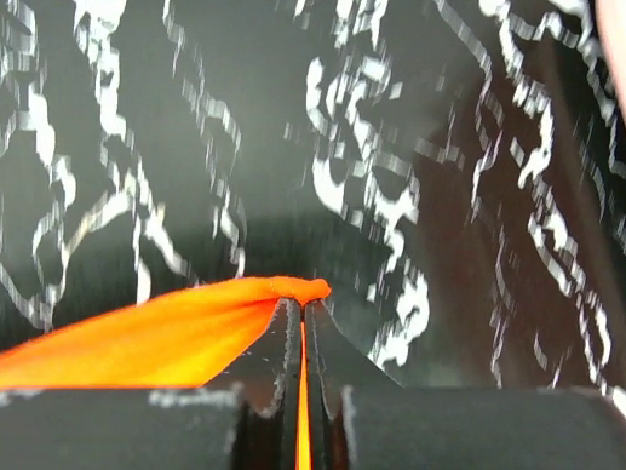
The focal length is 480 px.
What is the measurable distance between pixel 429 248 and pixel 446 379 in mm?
66

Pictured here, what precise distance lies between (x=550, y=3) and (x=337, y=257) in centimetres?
19.7

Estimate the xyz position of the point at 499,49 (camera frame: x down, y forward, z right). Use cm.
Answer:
(-10.5, 26.8, 10.5)

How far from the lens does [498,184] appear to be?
25.6cm

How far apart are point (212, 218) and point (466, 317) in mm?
138

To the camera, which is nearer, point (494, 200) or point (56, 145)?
point (56, 145)

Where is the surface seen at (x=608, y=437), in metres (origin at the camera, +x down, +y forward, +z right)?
(0.014, 0.032, 0.020)

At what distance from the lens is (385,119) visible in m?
0.253

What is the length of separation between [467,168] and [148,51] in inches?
6.99

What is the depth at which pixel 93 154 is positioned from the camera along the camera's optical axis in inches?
9.11

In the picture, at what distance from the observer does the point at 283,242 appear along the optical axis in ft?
0.776

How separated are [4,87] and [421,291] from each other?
0.758 ft

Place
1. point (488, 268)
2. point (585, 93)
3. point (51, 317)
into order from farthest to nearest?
point (585, 93) → point (488, 268) → point (51, 317)

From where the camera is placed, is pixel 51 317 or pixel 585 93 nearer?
pixel 51 317

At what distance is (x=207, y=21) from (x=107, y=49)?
0.174ft

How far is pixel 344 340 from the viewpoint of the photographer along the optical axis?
4.12 inches

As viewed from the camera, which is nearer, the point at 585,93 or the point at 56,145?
the point at 56,145

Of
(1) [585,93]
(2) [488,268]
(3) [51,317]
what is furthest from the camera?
(1) [585,93]

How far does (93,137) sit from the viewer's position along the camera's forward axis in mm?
233

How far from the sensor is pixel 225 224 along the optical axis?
0.769 feet

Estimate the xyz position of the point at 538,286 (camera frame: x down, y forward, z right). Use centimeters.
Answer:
(2.7, 25.0, 11.9)

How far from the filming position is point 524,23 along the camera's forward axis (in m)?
0.273

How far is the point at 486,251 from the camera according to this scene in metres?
0.249
